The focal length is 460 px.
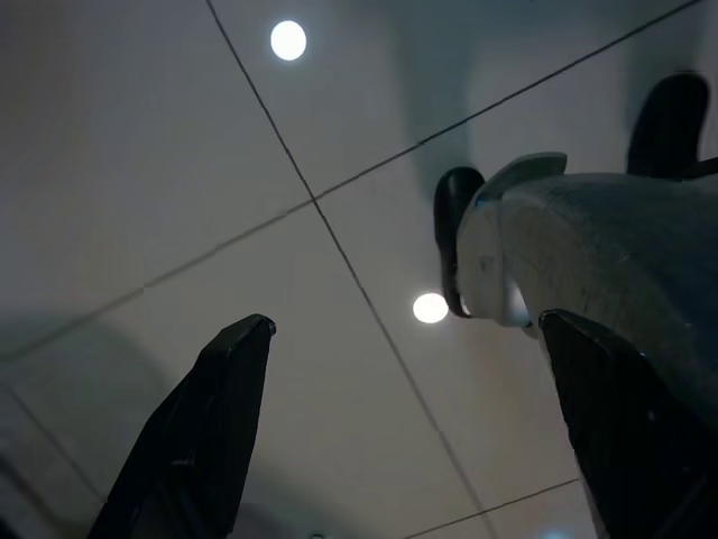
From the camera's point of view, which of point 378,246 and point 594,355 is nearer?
point 594,355

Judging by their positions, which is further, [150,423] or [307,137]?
[307,137]

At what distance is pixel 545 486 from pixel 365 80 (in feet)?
2.118

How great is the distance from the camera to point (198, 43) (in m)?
0.552

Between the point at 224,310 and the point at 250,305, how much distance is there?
1.51 inches

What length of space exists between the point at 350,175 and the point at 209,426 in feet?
1.746

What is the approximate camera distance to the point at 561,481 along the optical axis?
2.298 ft

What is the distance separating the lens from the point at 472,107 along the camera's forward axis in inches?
21.74

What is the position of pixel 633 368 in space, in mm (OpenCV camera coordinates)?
(45, 16, 76)

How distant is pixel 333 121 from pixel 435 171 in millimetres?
141

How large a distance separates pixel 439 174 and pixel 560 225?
43.2 centimetres

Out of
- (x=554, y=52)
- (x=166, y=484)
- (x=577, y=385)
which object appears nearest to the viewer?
(x=166, y=484)

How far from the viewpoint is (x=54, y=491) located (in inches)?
32.07

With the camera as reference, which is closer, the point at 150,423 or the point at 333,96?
the point at 150,423

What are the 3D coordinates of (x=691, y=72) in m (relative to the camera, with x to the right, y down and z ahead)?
(0.374, -0.225, 0.521)

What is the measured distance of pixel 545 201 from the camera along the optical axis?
17.4 centimetres

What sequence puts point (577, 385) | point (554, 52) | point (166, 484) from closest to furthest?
point (166, 484), point (577, 385), point (554, 52)

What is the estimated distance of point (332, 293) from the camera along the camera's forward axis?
62.9 centimetres

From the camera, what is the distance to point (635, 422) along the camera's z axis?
0.241ft

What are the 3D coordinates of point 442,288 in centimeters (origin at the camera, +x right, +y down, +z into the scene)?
(10.6, 2.4, 61.6)

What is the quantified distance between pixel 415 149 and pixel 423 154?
11 millimetres

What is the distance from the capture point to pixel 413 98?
553 mm

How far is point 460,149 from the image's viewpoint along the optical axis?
0.565 meters
